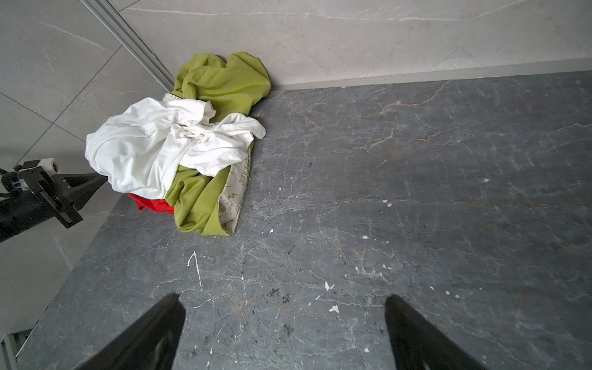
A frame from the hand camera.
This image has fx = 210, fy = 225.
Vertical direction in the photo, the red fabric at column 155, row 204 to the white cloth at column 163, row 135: up.
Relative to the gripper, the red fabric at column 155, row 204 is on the left.
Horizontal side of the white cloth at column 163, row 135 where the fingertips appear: right
